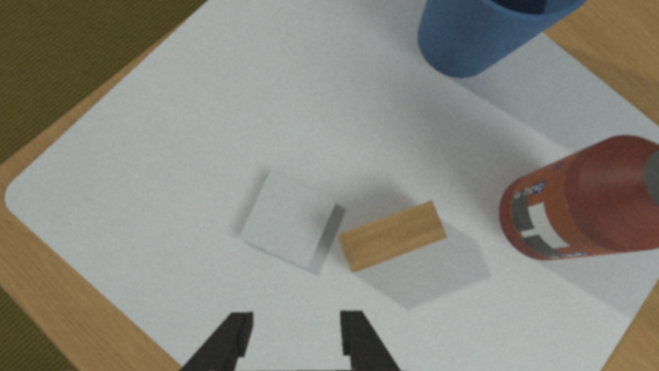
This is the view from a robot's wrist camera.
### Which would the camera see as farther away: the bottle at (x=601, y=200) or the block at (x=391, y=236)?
The block.

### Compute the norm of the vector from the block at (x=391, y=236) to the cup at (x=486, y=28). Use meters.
0.125 m.

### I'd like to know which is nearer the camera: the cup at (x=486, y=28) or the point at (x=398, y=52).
The cup at (x=486, y=28).

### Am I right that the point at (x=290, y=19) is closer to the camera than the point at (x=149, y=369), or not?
No.

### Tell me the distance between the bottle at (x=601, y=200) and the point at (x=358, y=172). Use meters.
0.138 m.

